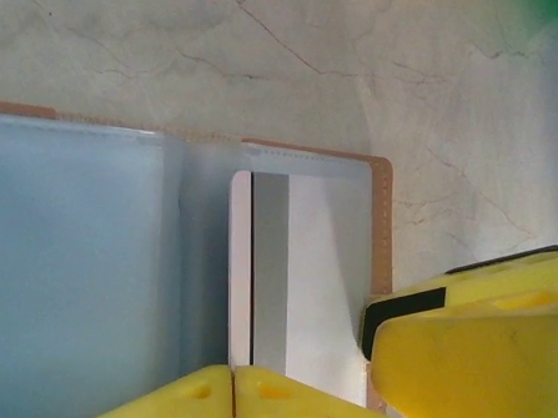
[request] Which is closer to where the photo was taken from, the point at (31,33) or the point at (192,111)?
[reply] the point at (31,33)
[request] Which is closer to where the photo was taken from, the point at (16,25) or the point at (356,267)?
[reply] the point at (16,25)
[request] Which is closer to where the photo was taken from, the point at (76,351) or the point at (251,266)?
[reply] the point at (76,351)
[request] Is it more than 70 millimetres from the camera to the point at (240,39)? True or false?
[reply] true
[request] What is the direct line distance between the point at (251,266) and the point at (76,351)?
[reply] ~40 millimetres
